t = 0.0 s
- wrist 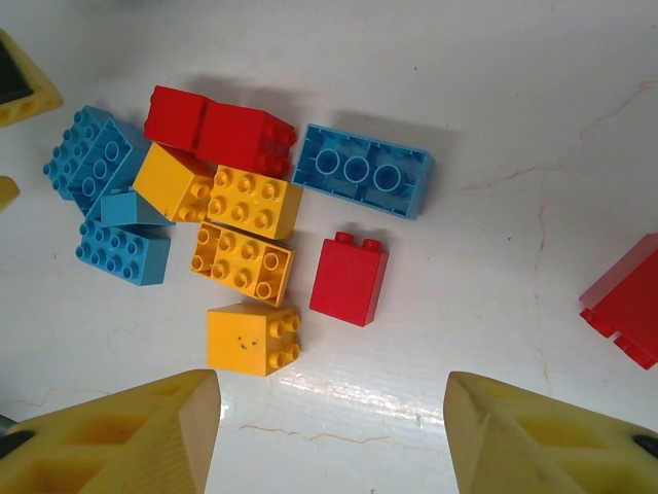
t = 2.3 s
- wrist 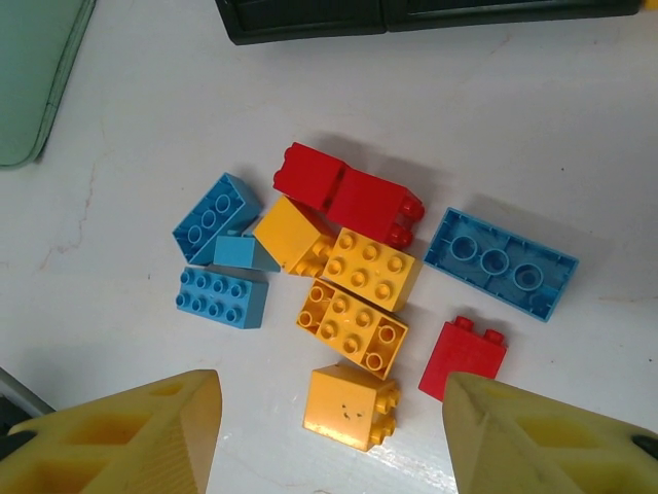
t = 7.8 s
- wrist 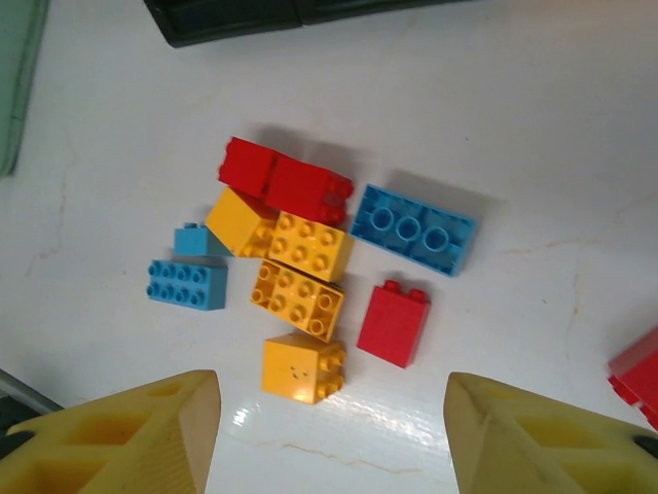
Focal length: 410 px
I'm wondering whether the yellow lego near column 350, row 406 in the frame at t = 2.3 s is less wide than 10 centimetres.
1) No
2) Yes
2) Yes

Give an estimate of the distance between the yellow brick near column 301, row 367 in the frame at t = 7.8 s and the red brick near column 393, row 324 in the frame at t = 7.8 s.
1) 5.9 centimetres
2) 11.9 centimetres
1) 5.9 centimetres

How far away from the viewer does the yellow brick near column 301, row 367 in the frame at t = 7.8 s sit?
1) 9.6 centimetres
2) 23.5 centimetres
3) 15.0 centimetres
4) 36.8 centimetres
2) 23.5 centimetres

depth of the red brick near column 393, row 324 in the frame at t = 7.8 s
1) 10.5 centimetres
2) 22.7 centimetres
2) 22.7 centimetres

